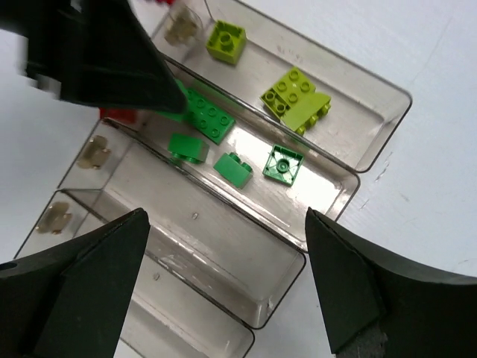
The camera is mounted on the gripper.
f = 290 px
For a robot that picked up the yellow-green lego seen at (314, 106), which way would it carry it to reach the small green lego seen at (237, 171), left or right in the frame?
left
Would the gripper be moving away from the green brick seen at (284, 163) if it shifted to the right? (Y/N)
N
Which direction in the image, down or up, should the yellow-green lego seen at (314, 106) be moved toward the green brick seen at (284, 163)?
down
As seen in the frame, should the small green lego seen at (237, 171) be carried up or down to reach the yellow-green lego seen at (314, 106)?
up
